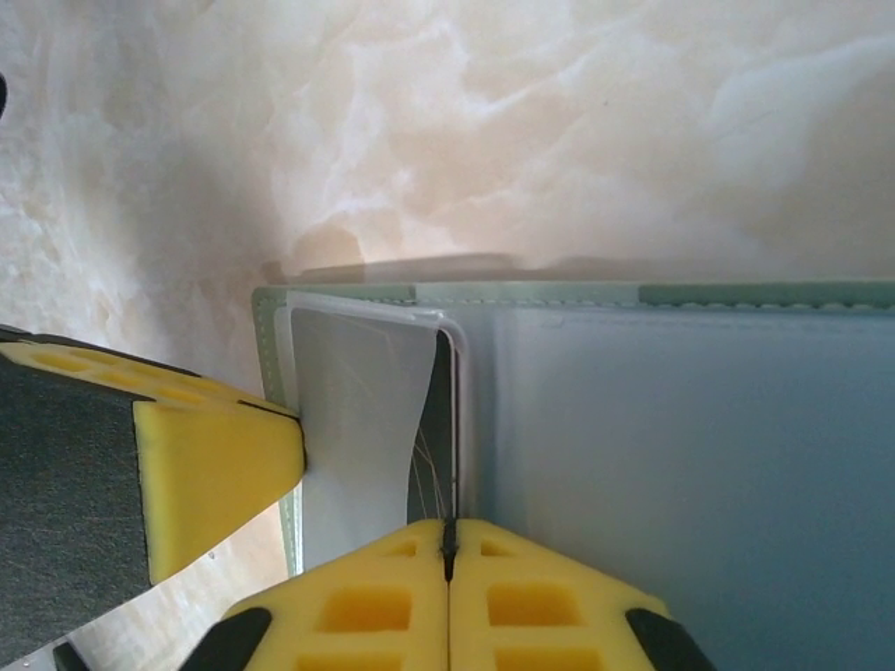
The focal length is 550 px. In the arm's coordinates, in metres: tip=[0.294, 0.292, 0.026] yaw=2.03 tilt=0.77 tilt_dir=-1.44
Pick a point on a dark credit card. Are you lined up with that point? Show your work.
Dark credit card: pixel (439, 420)
Where the gripper would land if it went straight down: (498, 518)
Offset right in the picture ≈ -0.013 m
Offset up in the picture ≈ 0.016 m
Picture right, in the arm's axes = (cos(yaw), sin(yaw)) = (cos(2.03), sin(2.03)) = (-0.443, 0.896)
Picture up, in the arm's axes = (-sin(yaw), cos(yaw)) = (-0.896, -0.443)
Move = offset right * picture right + offset up * picture up = -0.013 * (-0.443, 0.896) + 0.016 * (-0.896, -0.443) = (-0.009, -0.019) m
New position = tip + move = (0.294, 0.292) + (-0.009, -0.019) = (0.285, 0.273) m
Distance to move = sqrt((-0.009)^2 + (-0.019)^2) = 0.021 m
Lined up (within 0.02 m)? 0.021 >= 0.02, so no
